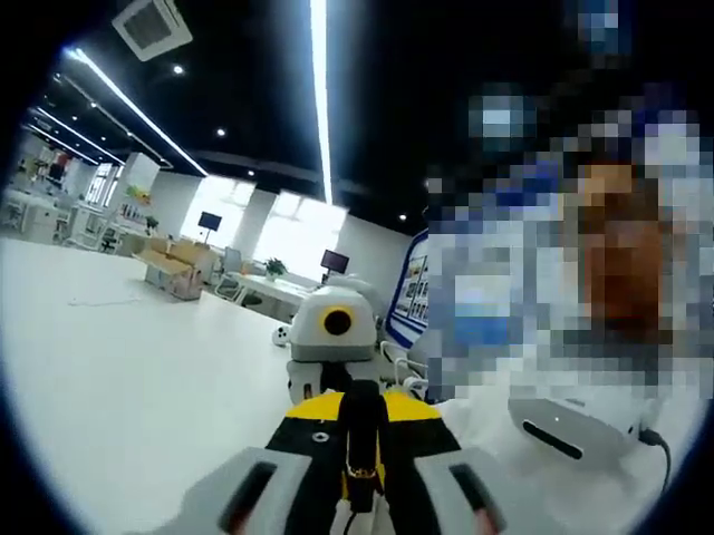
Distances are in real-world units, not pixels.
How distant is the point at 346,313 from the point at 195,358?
375 millimetres

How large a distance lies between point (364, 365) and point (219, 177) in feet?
22.080

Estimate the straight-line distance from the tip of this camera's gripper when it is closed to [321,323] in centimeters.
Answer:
8.6

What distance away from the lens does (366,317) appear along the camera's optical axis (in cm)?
21.3

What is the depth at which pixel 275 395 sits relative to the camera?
0.376 m

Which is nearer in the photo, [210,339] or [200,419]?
[200,419]

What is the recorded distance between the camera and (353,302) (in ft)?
0.686

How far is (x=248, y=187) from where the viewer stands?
5096 millimetres

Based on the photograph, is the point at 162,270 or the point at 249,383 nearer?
the point at 249,383

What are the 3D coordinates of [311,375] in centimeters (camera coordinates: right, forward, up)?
(-4.6, 19.7, -8.4)

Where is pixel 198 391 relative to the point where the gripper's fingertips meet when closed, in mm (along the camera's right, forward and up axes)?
(-255, 149, -123)

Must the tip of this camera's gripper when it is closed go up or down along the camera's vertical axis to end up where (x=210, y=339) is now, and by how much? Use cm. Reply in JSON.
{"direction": "down", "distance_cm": 9.3}

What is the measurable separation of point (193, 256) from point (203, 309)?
8.67 inches

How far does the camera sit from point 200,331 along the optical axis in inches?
19.52

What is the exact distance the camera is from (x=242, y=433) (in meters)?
0.236

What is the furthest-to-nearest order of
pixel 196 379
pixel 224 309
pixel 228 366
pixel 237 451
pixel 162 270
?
pixel 224 309
pixel 162 270
pixel 228 366
pixel 196 379
pixel 237 451

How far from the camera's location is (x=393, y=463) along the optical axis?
0.066 meters

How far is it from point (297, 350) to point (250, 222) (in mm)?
5676

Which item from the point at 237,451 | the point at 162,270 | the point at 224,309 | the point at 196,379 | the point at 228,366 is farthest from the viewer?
the point at 224,309

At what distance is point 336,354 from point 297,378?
0.043m

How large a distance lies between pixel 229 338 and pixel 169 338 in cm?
18.7

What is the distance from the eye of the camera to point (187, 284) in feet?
2.166

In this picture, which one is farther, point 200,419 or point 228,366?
point 228,366

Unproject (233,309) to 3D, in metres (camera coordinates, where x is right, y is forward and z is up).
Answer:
(-0.528, 0.861, -0.113)

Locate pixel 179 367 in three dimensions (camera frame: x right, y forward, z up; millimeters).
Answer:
(-326, 304, -152)

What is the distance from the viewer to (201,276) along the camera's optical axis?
72.7 cm
